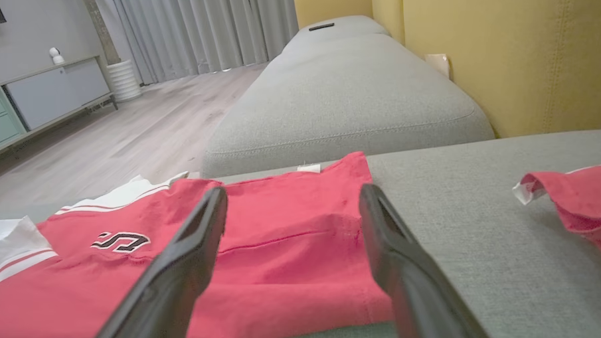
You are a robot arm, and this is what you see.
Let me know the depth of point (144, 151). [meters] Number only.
1.744

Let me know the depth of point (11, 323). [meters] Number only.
0.217

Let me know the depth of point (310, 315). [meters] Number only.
0.187

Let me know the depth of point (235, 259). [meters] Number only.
0.245

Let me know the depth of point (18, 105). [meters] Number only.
1.986

